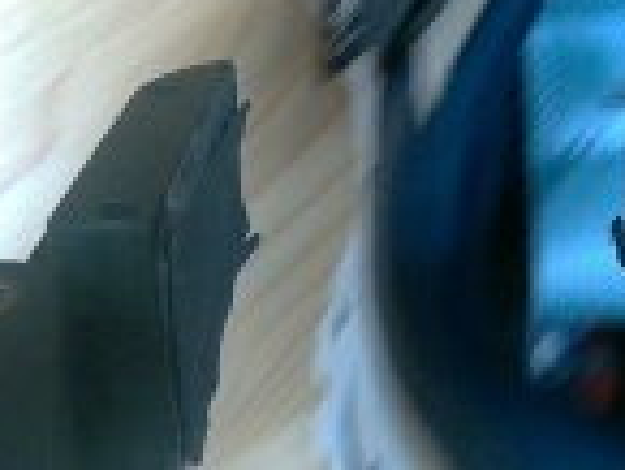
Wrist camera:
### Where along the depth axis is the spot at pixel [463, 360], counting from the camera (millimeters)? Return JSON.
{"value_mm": 128}

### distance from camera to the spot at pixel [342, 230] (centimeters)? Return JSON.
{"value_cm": 19.5}

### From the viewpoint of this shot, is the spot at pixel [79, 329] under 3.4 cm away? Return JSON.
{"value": false}

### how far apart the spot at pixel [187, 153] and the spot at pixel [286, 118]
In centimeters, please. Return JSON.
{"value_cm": 10.9}

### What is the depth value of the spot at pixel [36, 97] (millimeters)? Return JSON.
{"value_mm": 197}

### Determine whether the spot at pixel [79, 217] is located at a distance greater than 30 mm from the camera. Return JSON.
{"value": true}

